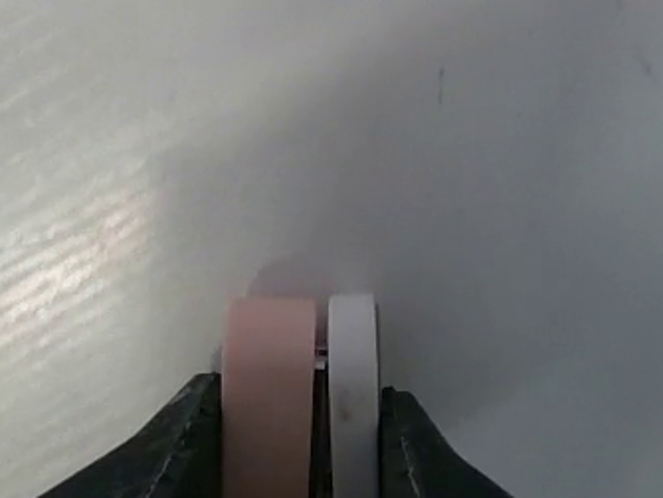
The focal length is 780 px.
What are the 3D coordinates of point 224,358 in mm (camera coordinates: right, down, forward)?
(-18, 19, 131)

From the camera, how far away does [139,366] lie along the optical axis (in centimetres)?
14.7

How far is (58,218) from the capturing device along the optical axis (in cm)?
14.2

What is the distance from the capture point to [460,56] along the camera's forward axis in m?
0.142

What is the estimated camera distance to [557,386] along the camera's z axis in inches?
6.04

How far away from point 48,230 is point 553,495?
11.3 centimetres

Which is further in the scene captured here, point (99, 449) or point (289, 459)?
point (99, 449)

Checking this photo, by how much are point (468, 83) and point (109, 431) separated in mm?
94

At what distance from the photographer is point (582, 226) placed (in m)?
0.148

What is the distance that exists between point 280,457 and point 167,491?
0.038m

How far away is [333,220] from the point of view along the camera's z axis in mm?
145

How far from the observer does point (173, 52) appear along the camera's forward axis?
0.139 meters

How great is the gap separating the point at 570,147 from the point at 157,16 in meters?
0.078

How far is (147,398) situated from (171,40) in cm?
6.6

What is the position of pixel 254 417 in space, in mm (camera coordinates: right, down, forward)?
(-13, 29, 130)

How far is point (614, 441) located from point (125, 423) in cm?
9.9

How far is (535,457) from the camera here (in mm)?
156

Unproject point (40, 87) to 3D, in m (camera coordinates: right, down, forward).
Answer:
(-0.051, -0.028, 0.138)

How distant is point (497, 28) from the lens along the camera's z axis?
5.58 inches

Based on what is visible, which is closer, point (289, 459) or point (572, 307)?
point (289, 459)
